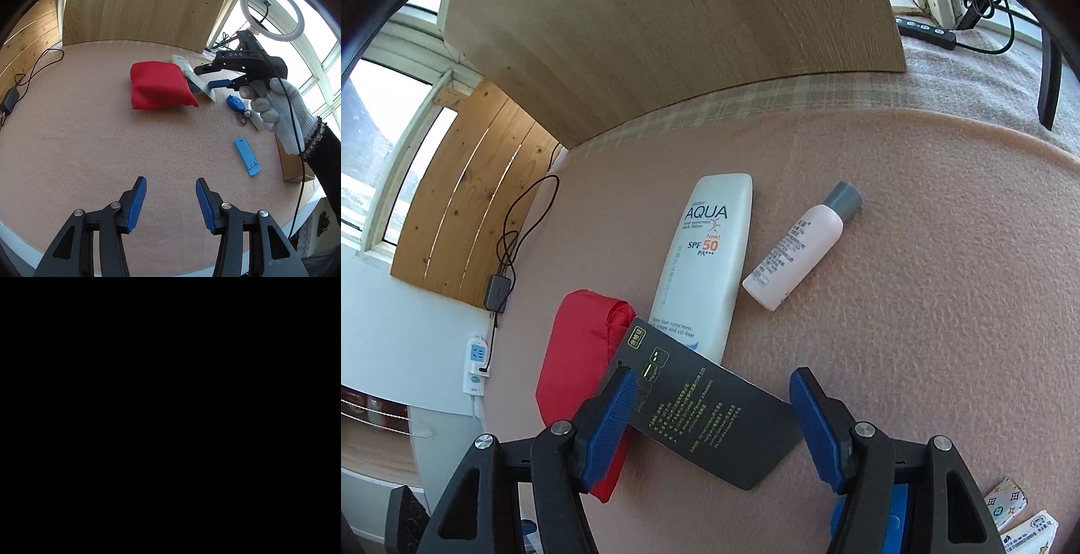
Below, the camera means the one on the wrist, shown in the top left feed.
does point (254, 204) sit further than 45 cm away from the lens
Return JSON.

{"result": false}

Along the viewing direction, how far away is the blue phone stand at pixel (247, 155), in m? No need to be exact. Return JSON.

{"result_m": 0.23}

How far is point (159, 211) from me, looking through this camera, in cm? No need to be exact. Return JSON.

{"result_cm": 15}

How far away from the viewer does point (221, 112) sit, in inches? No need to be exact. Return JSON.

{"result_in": 10}

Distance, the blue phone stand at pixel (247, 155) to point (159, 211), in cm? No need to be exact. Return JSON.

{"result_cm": 19}

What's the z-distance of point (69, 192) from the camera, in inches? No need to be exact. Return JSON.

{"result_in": 5}

